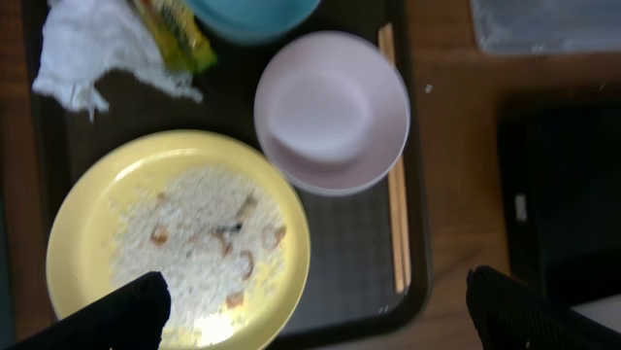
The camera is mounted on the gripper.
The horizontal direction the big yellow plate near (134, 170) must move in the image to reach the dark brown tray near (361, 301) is right.
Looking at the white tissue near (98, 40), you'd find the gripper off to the right in this shot.
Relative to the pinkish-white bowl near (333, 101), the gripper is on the left.
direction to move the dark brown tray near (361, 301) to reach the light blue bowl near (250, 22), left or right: left
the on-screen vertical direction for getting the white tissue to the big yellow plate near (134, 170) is down
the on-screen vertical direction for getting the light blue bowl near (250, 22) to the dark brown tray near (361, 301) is down
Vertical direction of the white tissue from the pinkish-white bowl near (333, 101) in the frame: up
